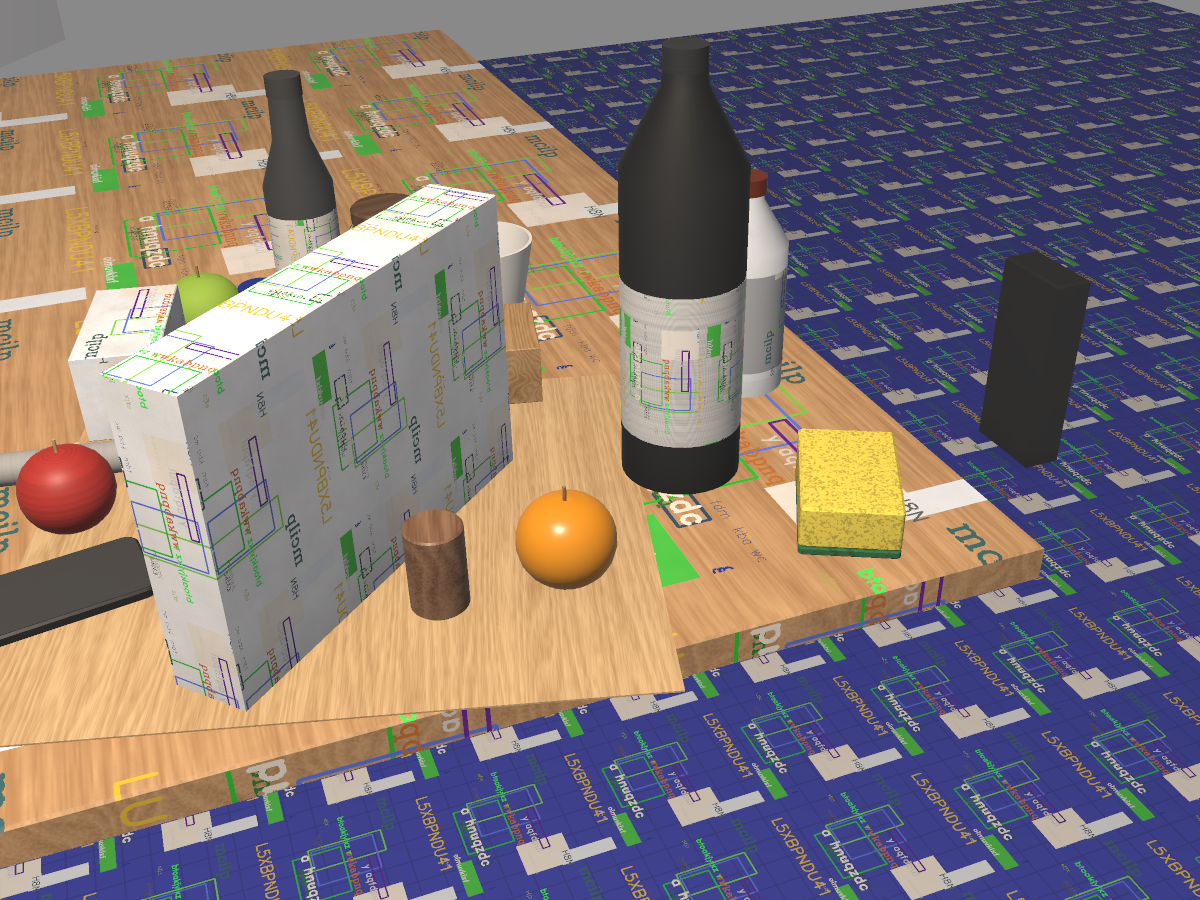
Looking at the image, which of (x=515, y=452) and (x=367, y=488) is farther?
(x=515, y=452)

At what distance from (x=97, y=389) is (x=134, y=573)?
207 mm

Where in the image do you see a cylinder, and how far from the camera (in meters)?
[436, 564], 0.798 meters

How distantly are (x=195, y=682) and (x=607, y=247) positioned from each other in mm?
713

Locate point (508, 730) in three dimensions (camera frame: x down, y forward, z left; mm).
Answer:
(435, 2007, 142)

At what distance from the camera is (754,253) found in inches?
39.24

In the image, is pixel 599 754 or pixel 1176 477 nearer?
pixel 599 754

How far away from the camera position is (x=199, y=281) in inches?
44.48

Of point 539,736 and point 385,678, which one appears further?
point 539,736

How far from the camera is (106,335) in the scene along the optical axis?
101.7 cm

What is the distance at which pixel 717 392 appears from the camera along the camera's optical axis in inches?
35.50

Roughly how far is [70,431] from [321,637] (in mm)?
366

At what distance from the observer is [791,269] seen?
3.48 meters

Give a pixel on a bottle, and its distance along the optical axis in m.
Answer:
[682,282], 0.851 m

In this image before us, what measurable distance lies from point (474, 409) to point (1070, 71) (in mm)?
4762

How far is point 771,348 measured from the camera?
3.431 ft

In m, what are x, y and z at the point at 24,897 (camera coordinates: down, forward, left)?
(0.606, 1.753, 0.780)

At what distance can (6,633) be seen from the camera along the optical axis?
80.7 cm

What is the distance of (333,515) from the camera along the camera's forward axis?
0.79m
